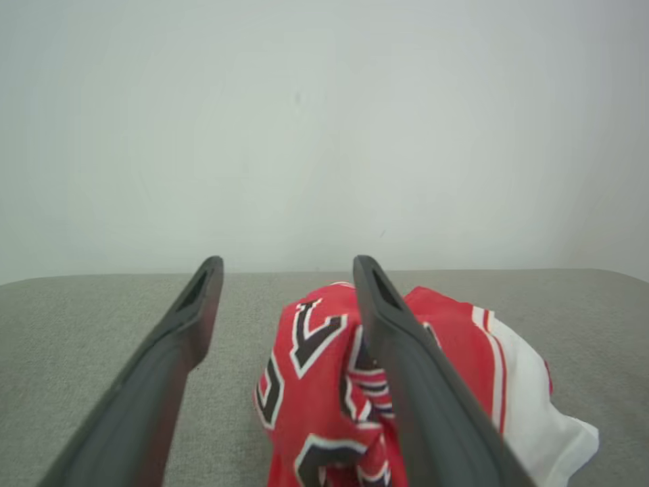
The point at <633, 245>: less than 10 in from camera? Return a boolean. False
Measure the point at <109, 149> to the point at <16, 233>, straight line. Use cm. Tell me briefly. The point at <109, 149> and the point at <16, 233> sit about 21.4 cm from each other.
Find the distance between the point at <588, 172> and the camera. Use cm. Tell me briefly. The distance from the camera to the point at <588, 172> is 68.7 cm.
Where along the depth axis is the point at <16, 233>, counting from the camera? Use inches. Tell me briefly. From the lens, the point at <16, 233> is about 18.5 in away.
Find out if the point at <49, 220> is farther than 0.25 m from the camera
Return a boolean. True
